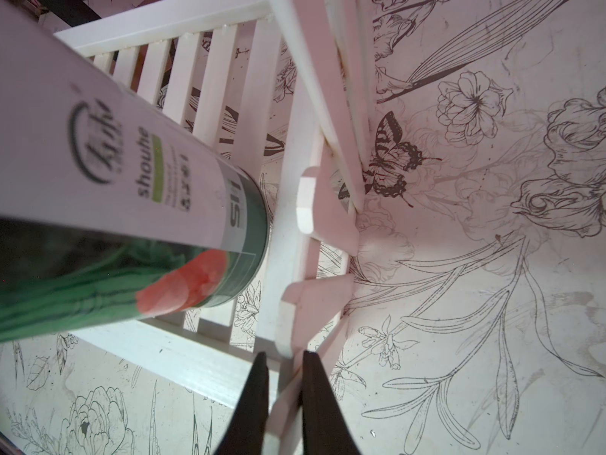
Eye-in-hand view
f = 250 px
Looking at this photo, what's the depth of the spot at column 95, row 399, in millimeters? About 313 mm
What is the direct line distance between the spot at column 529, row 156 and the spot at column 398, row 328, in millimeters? About 165 mm
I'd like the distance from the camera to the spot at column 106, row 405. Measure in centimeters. About 30.6 cm
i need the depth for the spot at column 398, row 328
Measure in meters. About 0.222 m
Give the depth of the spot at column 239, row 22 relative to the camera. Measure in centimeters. About 14.8 cm
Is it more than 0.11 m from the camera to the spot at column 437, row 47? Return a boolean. True
